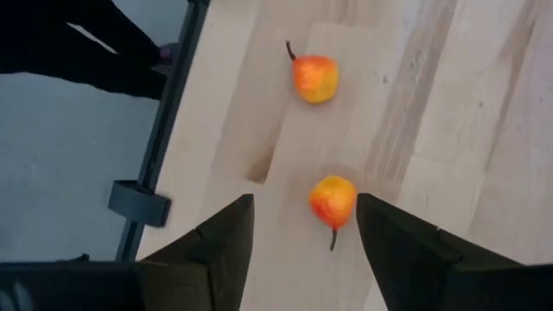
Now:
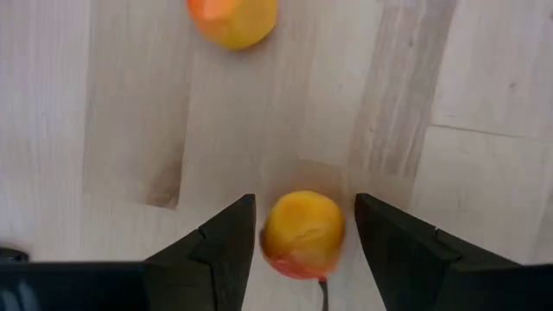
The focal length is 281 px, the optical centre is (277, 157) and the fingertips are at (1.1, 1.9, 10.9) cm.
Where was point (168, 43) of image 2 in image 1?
[276, 96]
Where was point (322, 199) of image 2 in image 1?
[347, 181]
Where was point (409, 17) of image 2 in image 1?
[405, 96]
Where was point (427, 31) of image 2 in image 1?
[414, 104]
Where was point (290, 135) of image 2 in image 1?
[334, 150]
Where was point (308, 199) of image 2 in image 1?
[340, 179]
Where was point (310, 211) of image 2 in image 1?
[341, 184]
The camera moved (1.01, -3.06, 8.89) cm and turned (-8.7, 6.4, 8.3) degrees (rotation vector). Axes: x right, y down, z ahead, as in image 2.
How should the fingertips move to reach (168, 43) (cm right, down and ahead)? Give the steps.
Same point in image 1: (276, 96)
Lens distortion: small
Corrected for the turn = (276, 96) rotated by (8.7, -6.4, -8.3) degrees = (231, 52)
Shift in x = 231 − 168 = 63 px
Pixels from centre = 231 − 277 = -46 px
Depth = (focal length × move right − pixels from centre × move ahead) ÷ shift = (281 × 1.01 − (-46) × 8.89) ÷ 63 = (283.81 − (-408.94)) ÷ 63 = 692.75 ÷ 63 = 11.0 cm
Right of the camera = (x − centre x) × depth ÷ focal length = (168 − 277) × 11.0 ÷ 281 = -4.3 cm
Down from the camera = (y − centre y) × depth ÷ focal length = (43 − 157) × 11.0 ÷ 281 = -4.5 cm
From the fingertips = (right, down, depth) − fingertips = (-4.3, -4.5, 11.0) − (1.1, 1.9, 10.9) = (-5.4, -6.4, 0.1) cm
Between the fingers? no
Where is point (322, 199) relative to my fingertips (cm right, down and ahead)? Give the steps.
Same point in image 1: (347, 181)
Lens distortion: small
Corrected for the turn = (347, 181) rotated by (8.7, -6.4, -8.3) degrees = (314, 130)
Shift in y = 130 − 199 = -69 px
Pixels from centre = 130 − 157 = -27 px
Depth = (focal length × move down − pixels from centre × move ahead) ÷ shift = (281 × (-3.06) − (-27) × 8.89) ÷ (-69) = (-859.86 − (-240.03)) ÷ (-69) = -619.83 ÷ (-69) = 9.0 cm
Right of the camera = (x − centre x) × depth ÷ focal length = (322 − 277) × 9.0 ÷ 281 = 1.4 cm
Down from the camera = (y − centre y) × depth ÷ focal length = (199 − 157) × 9.0 ÷ 281 = 1.3 cm
From the fingertips = (right, down, depth) − fingertips = (1.4, 1.3, 9.0) − (1.1, 1.9, 10.9) = (0.3, -0.6, -1.9) cm
Between the fingers? maybe
